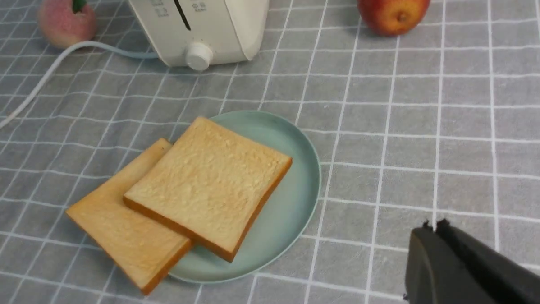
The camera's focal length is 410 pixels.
The estimated depth of the bread machine seen at <217, 29> from the camera is 0.449 meters.
Looking through the camera, the point at <28, 168> is about 0.518 meters away.
The point at <377, 175> appears at a camera distance of 0.381 meters.
The distance between the lens and the point at <178, 219> is 0.355 meters.
For the point at <355, 219> versus the point at <245, 13>, the deeper object is the point at <245, 13>.
The camera is separated from the point at <6, 80> by 0.636 meters.
